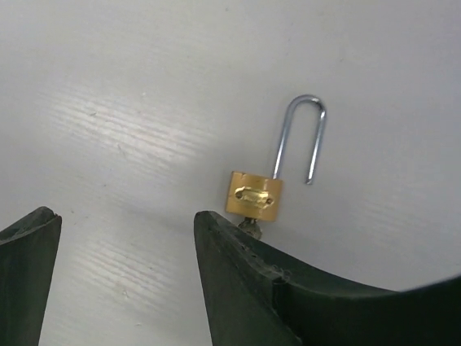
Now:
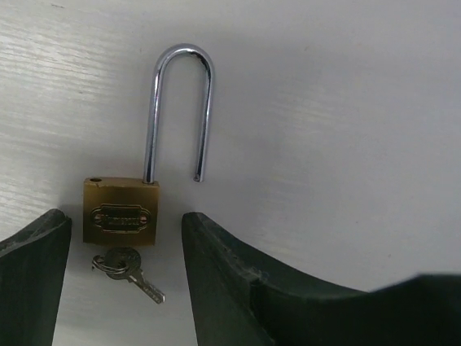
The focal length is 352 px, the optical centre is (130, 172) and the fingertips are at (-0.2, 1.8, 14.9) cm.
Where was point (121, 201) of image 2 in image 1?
[256, 187]
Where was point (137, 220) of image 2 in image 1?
[265, 200]
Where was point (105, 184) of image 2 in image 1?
[246, 175]
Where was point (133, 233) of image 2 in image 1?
[262, 208]
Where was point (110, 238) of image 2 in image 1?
[247, 209]
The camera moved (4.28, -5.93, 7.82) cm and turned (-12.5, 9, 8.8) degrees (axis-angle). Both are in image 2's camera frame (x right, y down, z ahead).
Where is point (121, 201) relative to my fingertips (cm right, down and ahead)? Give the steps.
Match in image 1: (256, 187)
Lens distortion: small
Without the rotation = (256, 187) rotated by (12.5, -9, -8.8) degrees = (193, 96)
Disparity in y = 96 - 201 = -105 px
Pixels from centre = 96 - 172 = -76 px
Depth = (focal length × move down - pixels from centre × move ahead) / disparity = (352 × (-5.93) - (-76) × 7.82) / (-105) = (-2087.36 - (-594.32)) / (-105) = -1493.04 / (-105) = 14.2 cm
Right of the camera = (x - centre x) × depth / focal length = (121 - 130) × 14.2 / 352 = -0.4 cm
Down from the camera = (y - centre y) × depth / focal length = (201 - 172) × 14.2 / 352 = 1.2 cm
Offset = (right, down, depth) - fingertips = (-0.4, 1.2, 14.2) - (-0.2, 1.8, 14.9) = (-0.2, -0.6, -0.7) cm
Between the fingers? yes
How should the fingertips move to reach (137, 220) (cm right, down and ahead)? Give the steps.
Match in image 1: (265, 200)
Lens distortion: small
Without the rotation = (265, 200) rotated by (12.5, -9, -8.8) degrees = (203, 107)
Disparity in y = 107 - 220 = -113 px
Pixels from centre = 107 - 172 = -65 px
Depth = (focal length × move down - pixels from centre × move ahead) / disparity = (352 × (-5.93) - (-65) × 7.82) / (-113) = (-2087.36 - (-508.3)) / (-113) = -1579.06 / (-113) = 14.0 cm
Right of the camera = (x - centre x) × depth / focal length = (137 - 130) × 14.0 / 352 = 0.3 cm
Down from the camera = (y - centre y) × depth / focal length = (220 - 172) × 14.0 / 352 = 1.9 cm
Offset = (right, down, depth) - fingertips = (0.3, 1.9, 14.0) - (-0.2, 1.8, 14.9) = (0.5, 0.1, -0.9) cm
Between the fingers? yes
